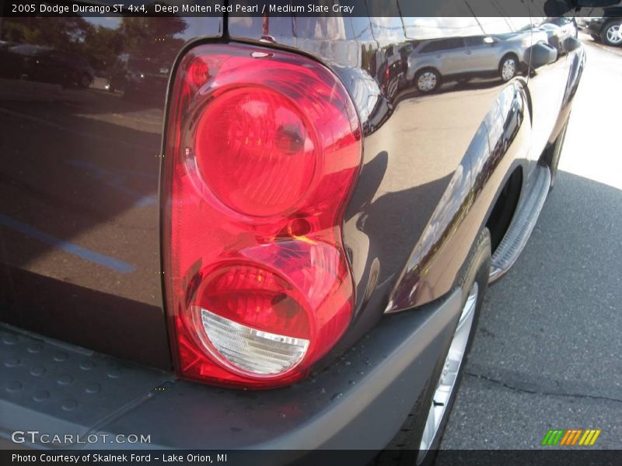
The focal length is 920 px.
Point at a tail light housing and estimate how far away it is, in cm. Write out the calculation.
Location: (256, 213)
Edges: (251, 386), (260, 48)
Apparent size = √((260 − 251)² + (386 − 48)²) = 338 px
Actual size ≈ 41.6 cm
Distance = focal length × actual size / apparent size = 920 × 41.6 / 338 = 113.2 cm
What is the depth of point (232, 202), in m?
1.123
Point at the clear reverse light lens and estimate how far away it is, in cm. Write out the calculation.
Location: (252, 346)
Edges: (203, 327), (298, 362)
Apparent size = √((298 − 203)² + (362 − 327)²) = 101 px
Actual size ≈ 12.9 cm
Distance = focal length × actual size / apparent size = 920 × 12.9 / 101 = 117.5 cm
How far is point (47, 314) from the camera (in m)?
1.259
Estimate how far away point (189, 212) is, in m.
1.131
